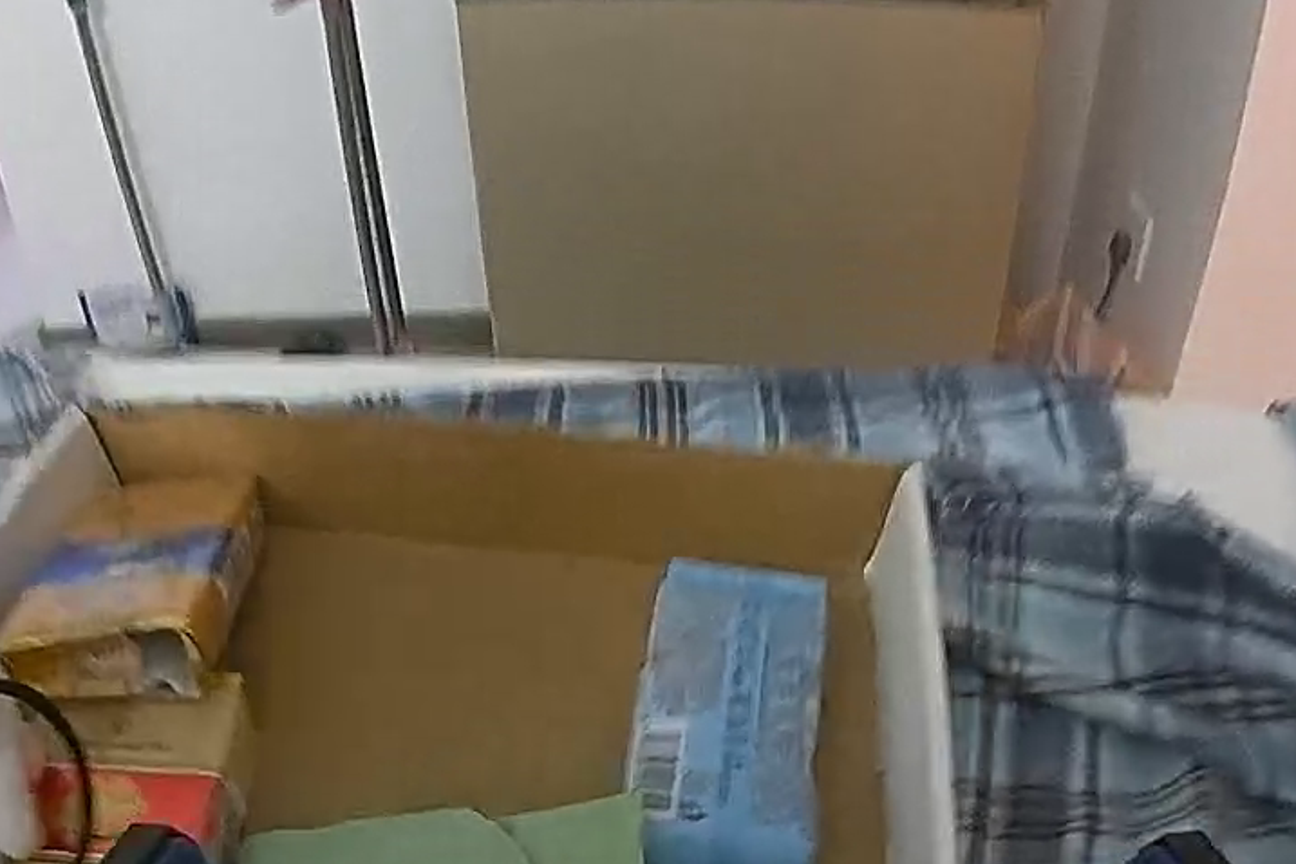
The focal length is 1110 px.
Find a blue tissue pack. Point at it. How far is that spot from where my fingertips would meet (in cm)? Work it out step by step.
Where the fingertips would meet: pixel (666, 826), depth: about 12.9 cm
Blue tissue pack: pixel (731, 725), depth: about 23.8 cm
Forward = object depth - fingertip depth = 23.8 - 12.9 = 10.9 cm
Right of the fingertips: about 1.5 cm
Down from the fingertips: about 0.8 cm
Total distance = sqrt(forward^2 + right^2 + down^2) = sqrt(10.9^2 + 1.5^2 + 0.8^2) = 11.0 cm
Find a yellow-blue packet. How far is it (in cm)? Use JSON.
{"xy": [140, 581], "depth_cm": 25.2}
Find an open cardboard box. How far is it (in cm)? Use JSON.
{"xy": [917, 761], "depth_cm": 22.6}
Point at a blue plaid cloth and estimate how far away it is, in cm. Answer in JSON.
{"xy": [1206, 689], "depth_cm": 25.8}
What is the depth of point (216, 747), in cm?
23.5
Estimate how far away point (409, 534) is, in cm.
31.3
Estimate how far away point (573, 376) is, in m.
0.386
